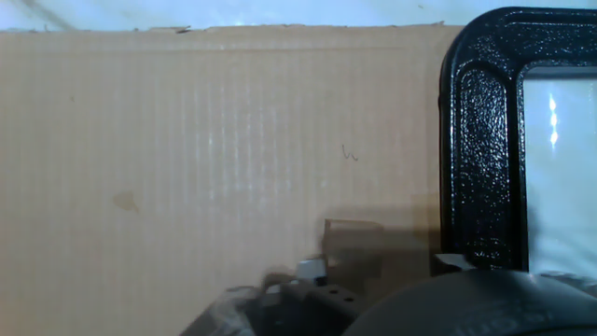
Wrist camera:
Seen from the camera, the surface at (423, 60) lies at a depth of 26.9 centimeters.
The camera is separated from the surface at (561, 141) by 27.2 centimeters.
Relative to the camera, the surface at (246, 184) sits at a depth of 26.0 centimeters.
From the lens, the surface at (14, 187) is about 25.2 centimeters away.
